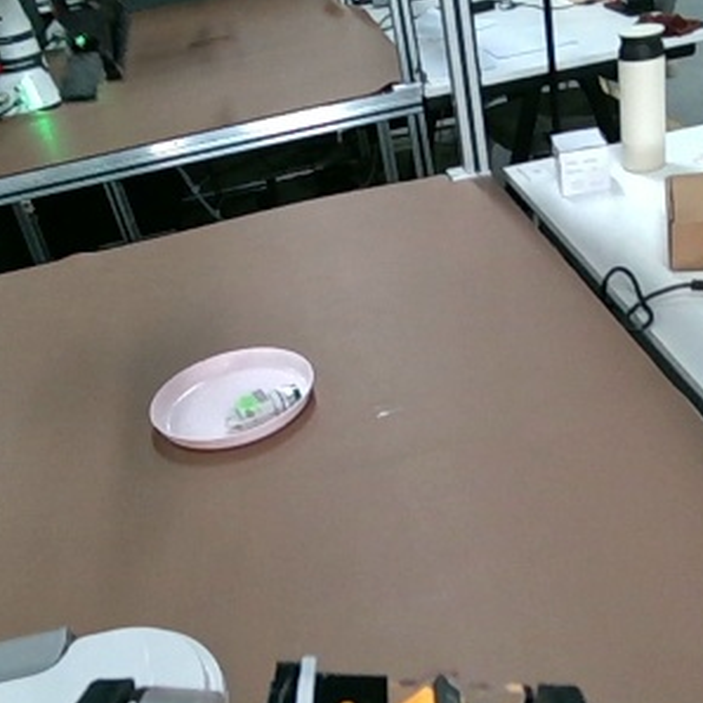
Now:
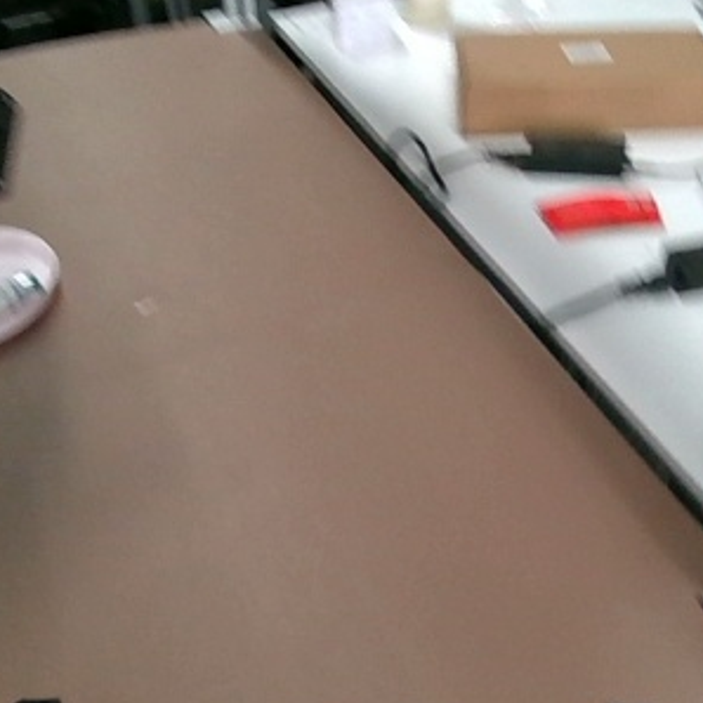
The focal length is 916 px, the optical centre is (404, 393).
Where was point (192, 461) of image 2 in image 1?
[415, 540]
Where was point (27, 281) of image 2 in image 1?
[289, 390]
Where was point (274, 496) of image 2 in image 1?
[483, 573]
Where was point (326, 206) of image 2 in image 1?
[542, 330]
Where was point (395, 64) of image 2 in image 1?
[612, 207]
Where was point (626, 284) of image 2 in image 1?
out of view
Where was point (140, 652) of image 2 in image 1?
hidden
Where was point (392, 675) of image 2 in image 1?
out of view
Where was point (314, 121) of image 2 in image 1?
[536, 257]
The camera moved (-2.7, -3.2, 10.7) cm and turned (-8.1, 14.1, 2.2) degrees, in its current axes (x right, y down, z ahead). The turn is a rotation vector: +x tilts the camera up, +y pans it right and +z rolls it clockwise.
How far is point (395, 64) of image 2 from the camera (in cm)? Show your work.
Match in image 1: (612, 207)
Lens distortion: small
Without the rotation = (612, 207) rotated by (8.1, -14.1, -2.2) degrees = (377, 69)
Parallax in x = 377 - 395 = -18 px
Pixels from centre = 377 - 404 = -27 px
Depth = (focal length * move right - pixels from centre * move ahead) / parallax = (916 * (-2.7) - (-27) * 10.7) / (-18) = (-2473.2 - (-288.9)) / (-18) = -2184.3 / (-18) = 121.4 cm
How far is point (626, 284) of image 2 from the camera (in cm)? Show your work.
Match in image 1: out of view, so can't triangulate
Depth by eye ≈ 81.0 cm
